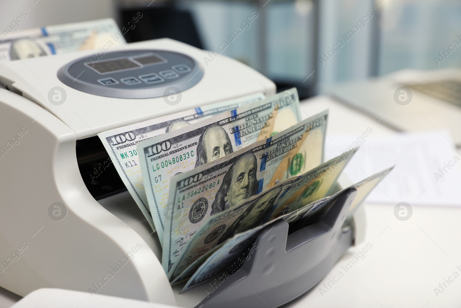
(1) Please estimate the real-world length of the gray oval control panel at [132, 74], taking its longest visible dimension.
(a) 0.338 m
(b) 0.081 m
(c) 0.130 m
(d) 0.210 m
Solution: c
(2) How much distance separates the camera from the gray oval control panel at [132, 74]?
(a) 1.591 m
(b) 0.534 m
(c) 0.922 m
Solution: b
